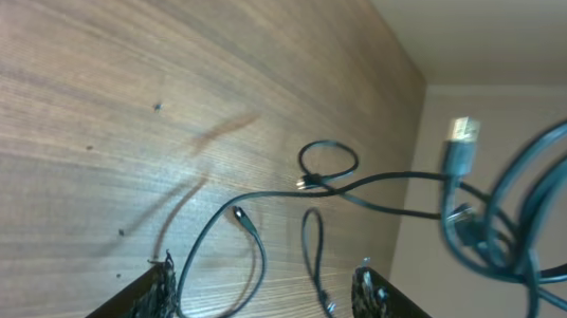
Query: What's the length of the vector from pixel (485, 178) to pixel (187, 13) in cm? Return JSON.
Result: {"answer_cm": 79.1}
Query: How far from the camera would you say pixel (547, 41) is in cm? Return JSON.
Result: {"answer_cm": 65.8}
Query: Where along the depth axis is pixel (84, 38), counting from the camera in cm? Return JSON.
Result: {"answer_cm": 26.5}
Query: Kindly provide the distance between pixel (242, 222) and pixel (504, 145). [cm] Return JSON.
Result: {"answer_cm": 70.7}
Query: Pixel (559, 291) — depth in cm? Return JSON.
Result: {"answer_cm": 72.2}
Query: How far from the camera would you say pixel (242, 222) is in cm? Return JSON.
Result: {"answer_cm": 43.8}
